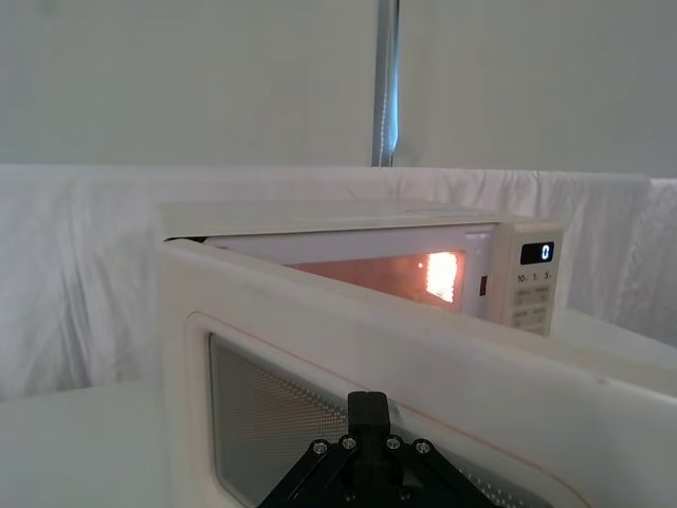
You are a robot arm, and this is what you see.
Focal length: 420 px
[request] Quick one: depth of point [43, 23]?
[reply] Around 71.7 cm.
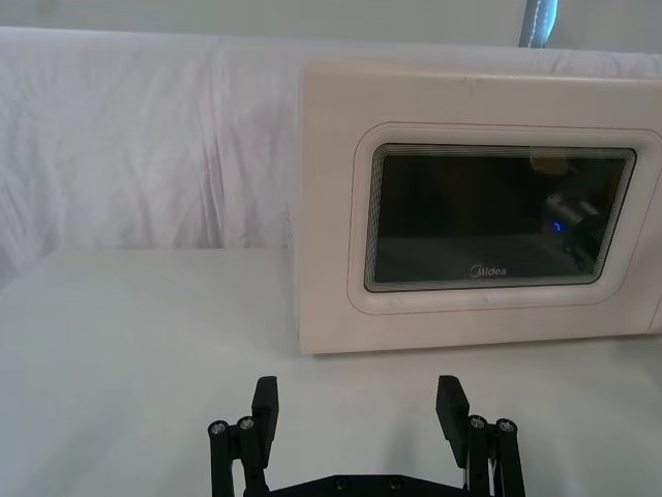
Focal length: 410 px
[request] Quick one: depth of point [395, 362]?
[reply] Around 37.9 cm.
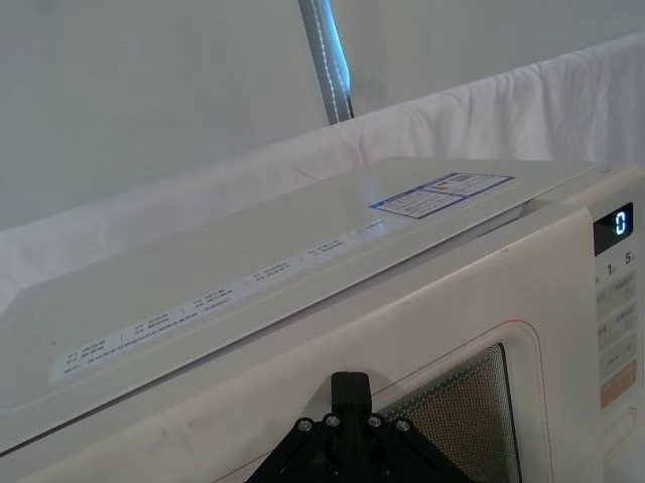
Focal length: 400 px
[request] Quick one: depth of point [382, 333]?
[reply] Around 18.3 cm.
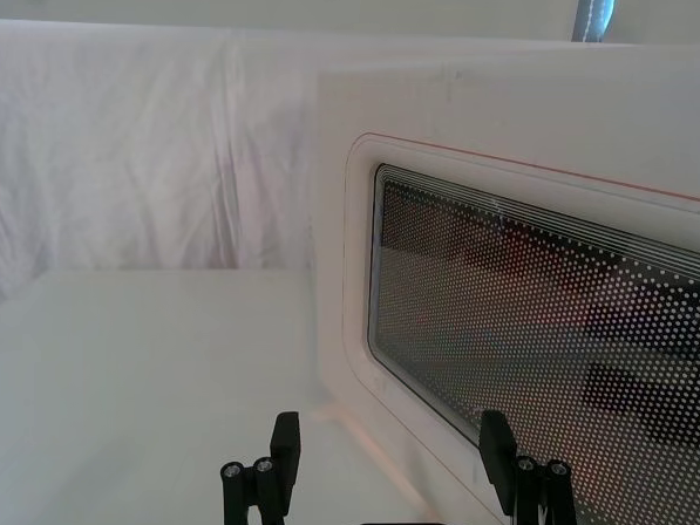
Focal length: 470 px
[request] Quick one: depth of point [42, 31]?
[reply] Around 57.4 cm.
